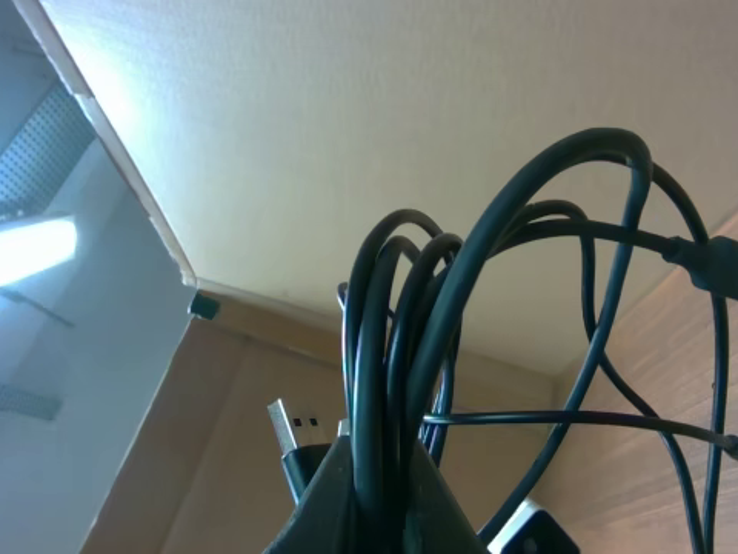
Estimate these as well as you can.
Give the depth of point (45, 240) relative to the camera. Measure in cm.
204.4 centimetres

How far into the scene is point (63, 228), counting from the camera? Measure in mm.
2113 millimetres

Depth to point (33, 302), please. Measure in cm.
249.3 centimetres

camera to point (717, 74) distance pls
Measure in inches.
14.5 inches

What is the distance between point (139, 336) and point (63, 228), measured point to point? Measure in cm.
64.0 centimetres

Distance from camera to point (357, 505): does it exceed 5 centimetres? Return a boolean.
True

